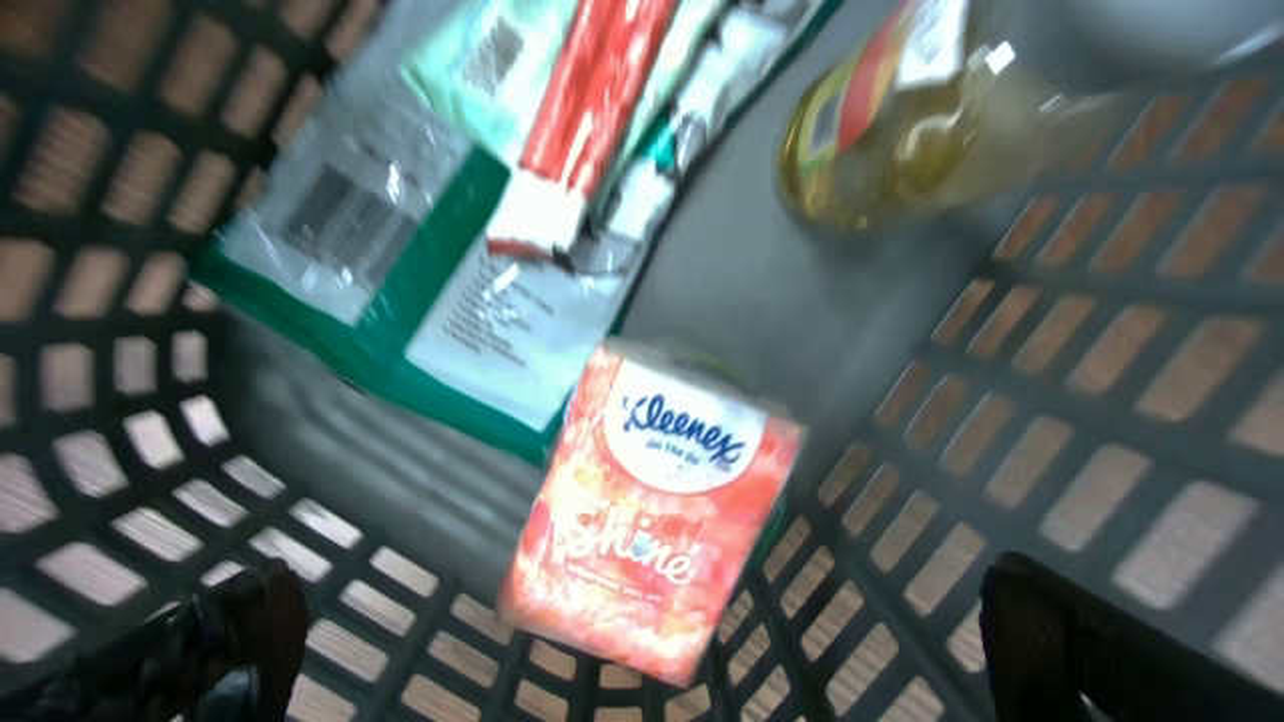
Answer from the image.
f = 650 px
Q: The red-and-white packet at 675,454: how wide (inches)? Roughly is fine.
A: Approximately 2 in.
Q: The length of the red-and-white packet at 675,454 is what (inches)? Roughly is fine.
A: It measures roughly 3 in.
